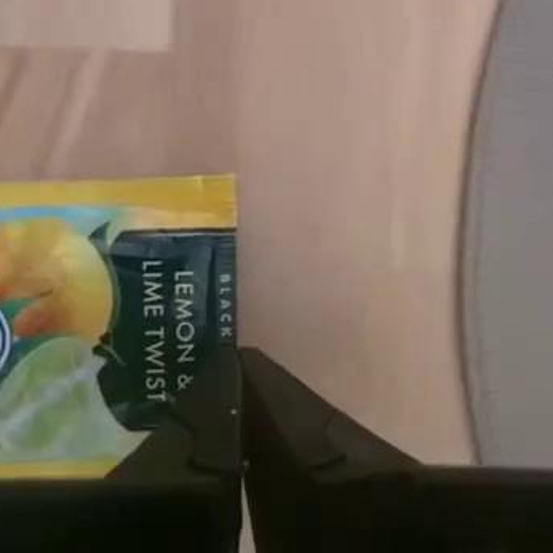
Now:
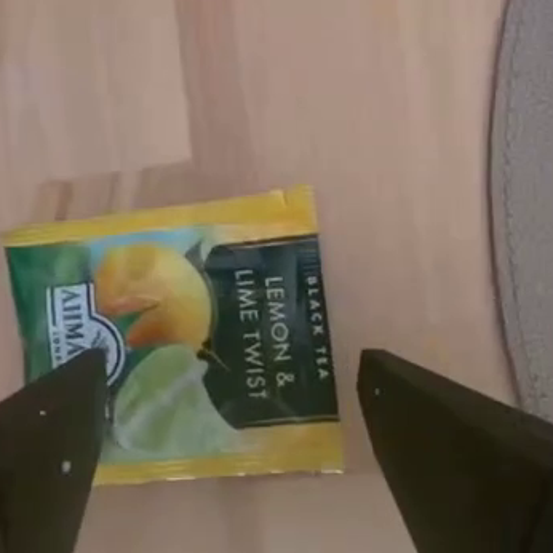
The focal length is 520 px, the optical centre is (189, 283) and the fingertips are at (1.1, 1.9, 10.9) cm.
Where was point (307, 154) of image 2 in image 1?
[283, 80]
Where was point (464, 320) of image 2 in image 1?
[430, 268]
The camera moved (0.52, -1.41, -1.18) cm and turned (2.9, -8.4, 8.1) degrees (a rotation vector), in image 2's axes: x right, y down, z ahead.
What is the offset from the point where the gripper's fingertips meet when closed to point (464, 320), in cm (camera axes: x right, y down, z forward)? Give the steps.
Same point in image 1: (430, 268)
Lens distortion: small
Without the rotation = (430, 268) rotated by (-2.9, 8.4, -8.1) degrees = (526, 252)
Disparity in y = 252 − 320 = -68 px
Pixels from centre = 252 − 283 = -31 px
Depth = (focal length × move down − pixels from centre × move ahead) ÷ disparity = (520 × (-1.41) − (-31) × (-1.18)) ÷ (-68) = (-733.2 − 36.58) ÷ (-68) = -769.78 ÷ (-68) = 11.3 cm
Right of the camera = (x − centre x) × depth ÷ focal length = (464 − 189) × 11.3 ÷ 520 = 6.0 cm
Down from the camera = (y − centre y) × depth ÷ focal length = (320 − 283) × 11.3 ÷ 520 = 0.8 cm
Offset = (right, down, depth) − fingertips = (6.0, 0.8, 11.3) − (1.1, 1.9, 10.9) = (4.9, -1.1, 0.4) cm
Between the fingers? maybe
